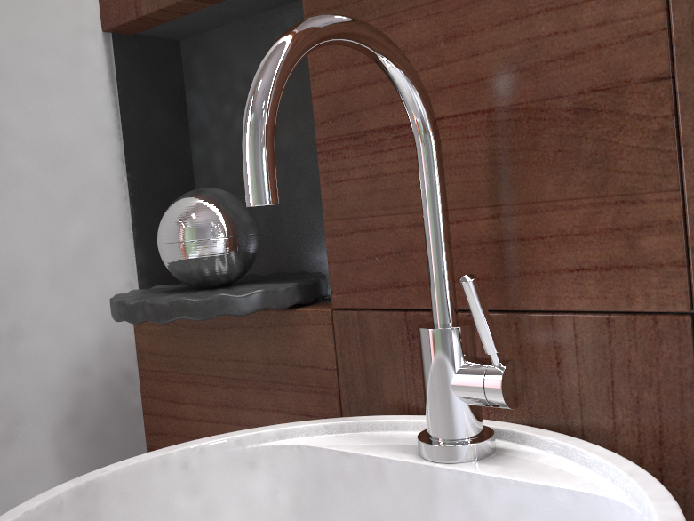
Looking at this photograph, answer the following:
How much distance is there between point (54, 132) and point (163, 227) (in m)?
0.19

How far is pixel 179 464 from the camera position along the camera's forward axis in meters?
0.63

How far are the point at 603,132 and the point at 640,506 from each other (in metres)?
0.24

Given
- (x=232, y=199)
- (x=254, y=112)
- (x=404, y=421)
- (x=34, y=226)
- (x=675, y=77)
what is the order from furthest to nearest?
(x=34, y=226) → (x=232, y=199) → (x=404, y=421) → (x=675, y=77) → (x=254, y=112)

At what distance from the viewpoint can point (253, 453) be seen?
2.13ft

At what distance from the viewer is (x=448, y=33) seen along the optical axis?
1.99 feet

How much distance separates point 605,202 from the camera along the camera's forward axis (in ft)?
1.77

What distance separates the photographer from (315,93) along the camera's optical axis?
2.31 feet

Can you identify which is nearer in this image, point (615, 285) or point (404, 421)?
point (615, 285)

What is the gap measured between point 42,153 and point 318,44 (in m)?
0.48

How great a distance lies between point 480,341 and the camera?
0.62 meters

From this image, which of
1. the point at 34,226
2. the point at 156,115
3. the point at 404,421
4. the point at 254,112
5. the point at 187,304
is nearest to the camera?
the point at 254,112

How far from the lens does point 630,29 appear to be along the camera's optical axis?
516 mm

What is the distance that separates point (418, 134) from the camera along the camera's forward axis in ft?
1.85

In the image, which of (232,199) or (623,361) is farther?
(232,199)

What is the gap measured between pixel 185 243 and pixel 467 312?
29cm

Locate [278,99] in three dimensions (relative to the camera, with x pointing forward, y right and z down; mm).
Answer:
(445, -39, -92)

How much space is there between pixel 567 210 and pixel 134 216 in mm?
548

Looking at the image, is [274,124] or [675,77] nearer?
[274,124]

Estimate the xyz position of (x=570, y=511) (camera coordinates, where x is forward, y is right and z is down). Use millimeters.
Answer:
(496, 140, 157)

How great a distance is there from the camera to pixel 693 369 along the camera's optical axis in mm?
517

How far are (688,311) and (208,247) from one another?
1.41ft

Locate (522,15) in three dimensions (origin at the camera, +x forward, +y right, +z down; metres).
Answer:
(0.56, 0.13, -0.18)
